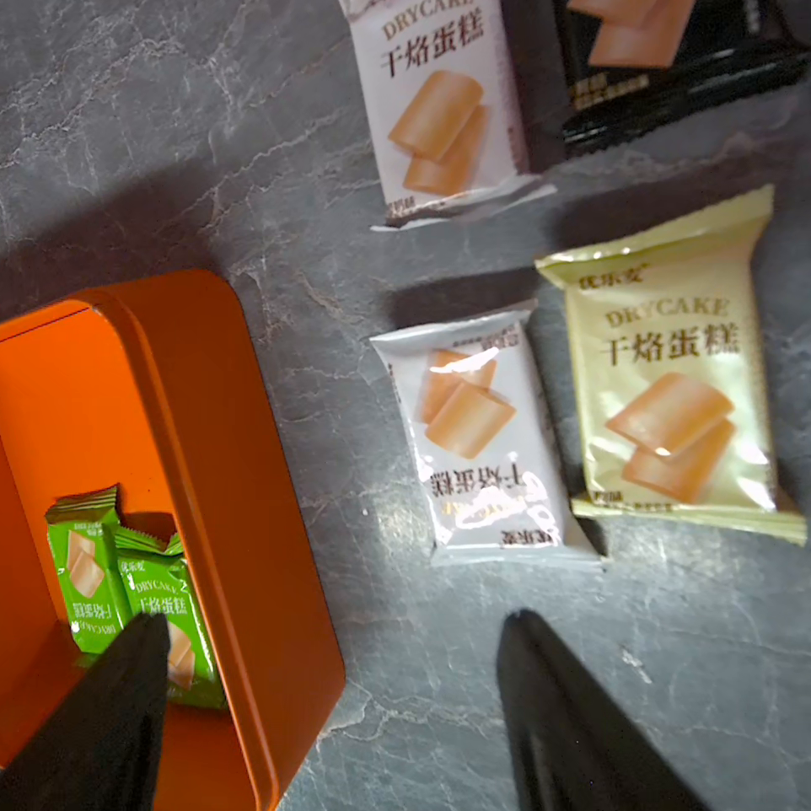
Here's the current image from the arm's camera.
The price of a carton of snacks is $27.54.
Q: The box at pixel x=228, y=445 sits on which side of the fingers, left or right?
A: left
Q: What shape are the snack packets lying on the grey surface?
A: They are roughly rectangular, with crimped ends.
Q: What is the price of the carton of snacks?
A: $27.54
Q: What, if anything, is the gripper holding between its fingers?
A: The gripper doesn't appear to be holding anything.
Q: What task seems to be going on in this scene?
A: Wrapped snacks seem to be being sorted by colour, with green ones in the orange container.
